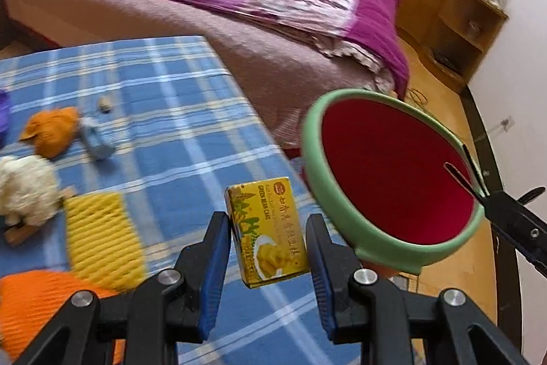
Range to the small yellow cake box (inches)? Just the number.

4.6

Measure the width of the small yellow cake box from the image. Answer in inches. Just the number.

1.0

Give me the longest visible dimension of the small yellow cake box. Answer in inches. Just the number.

1.6

